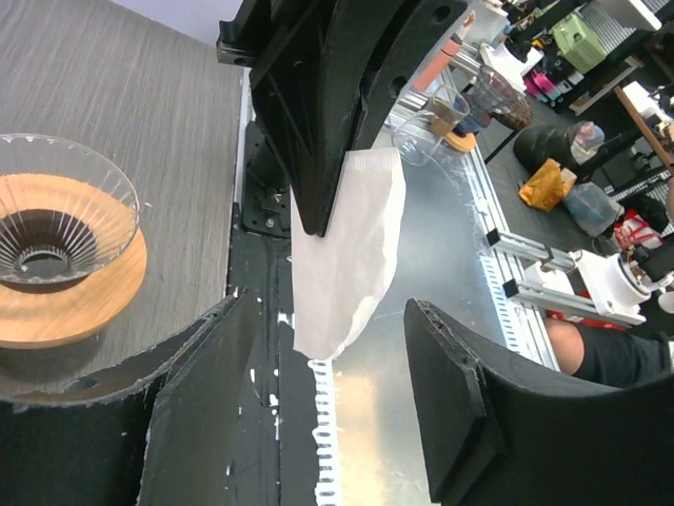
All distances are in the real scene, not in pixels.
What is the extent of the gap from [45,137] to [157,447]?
239 mm

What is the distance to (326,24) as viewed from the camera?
158 mm

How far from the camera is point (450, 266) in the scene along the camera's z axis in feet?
2.31

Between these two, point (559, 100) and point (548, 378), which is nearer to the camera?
point (548, 378)

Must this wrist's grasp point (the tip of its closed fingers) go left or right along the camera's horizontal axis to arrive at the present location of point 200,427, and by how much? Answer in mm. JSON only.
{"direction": "left", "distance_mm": 28}

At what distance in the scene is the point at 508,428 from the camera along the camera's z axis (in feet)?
0.22

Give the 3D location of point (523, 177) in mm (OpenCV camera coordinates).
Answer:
(1427, -595, 3158)

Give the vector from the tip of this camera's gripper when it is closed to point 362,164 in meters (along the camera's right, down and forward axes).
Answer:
(0.014, -0.057, 0.028)

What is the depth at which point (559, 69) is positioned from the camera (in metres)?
4.17

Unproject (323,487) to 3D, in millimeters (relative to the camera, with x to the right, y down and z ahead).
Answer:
(-14, 231, 408)

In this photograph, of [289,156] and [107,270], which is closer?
[289,156]

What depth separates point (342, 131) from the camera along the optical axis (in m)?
0.18

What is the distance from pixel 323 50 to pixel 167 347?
11.8cm

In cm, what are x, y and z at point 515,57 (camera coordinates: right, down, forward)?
(54.6, -60.8, 126.1)

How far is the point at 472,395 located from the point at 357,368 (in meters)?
0.43

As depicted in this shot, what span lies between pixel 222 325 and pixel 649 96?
3.24 metres

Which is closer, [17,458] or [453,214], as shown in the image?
[17,458]

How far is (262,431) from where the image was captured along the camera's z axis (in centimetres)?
40.6

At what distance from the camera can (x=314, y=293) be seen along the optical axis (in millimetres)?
207

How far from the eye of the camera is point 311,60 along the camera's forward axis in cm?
17.9

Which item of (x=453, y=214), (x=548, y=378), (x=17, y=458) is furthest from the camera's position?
(x=453, y=214)

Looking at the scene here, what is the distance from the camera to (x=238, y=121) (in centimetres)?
61.8

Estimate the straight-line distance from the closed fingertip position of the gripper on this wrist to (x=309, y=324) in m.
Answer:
0.06

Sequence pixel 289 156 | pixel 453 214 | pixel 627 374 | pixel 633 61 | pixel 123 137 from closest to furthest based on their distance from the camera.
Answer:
1. pixel 289 156
2. pixel 123 137
3. pixel 453 214
4. pixel 627 374
5. pixel 633 61

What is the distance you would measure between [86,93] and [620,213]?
3.77 metres

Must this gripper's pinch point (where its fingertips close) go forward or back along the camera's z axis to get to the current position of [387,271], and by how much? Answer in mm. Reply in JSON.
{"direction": "forward", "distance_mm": 22}

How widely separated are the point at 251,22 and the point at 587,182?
364.5cm
